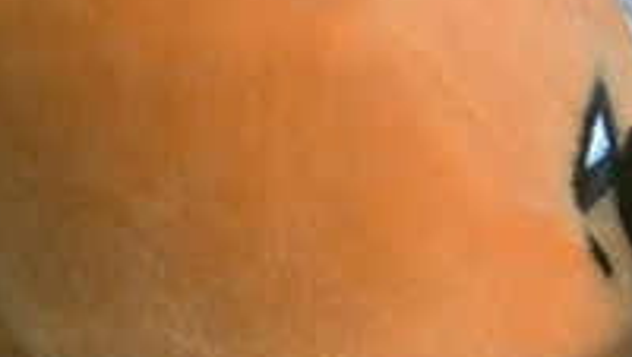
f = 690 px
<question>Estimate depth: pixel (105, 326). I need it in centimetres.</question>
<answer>6.1</answer>
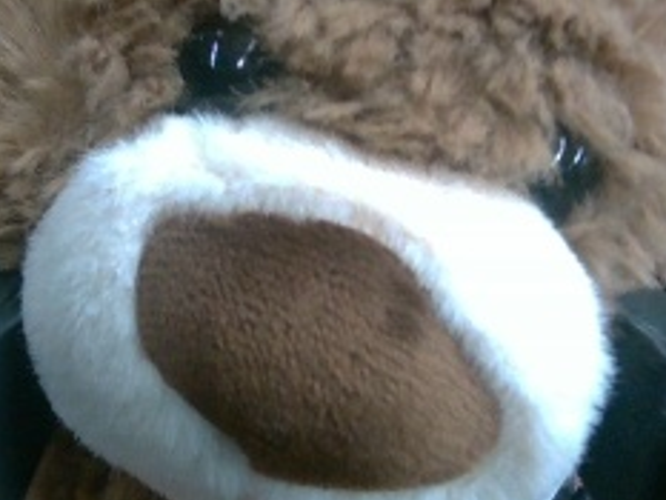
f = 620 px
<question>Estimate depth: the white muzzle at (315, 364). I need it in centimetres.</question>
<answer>6.1</answer>
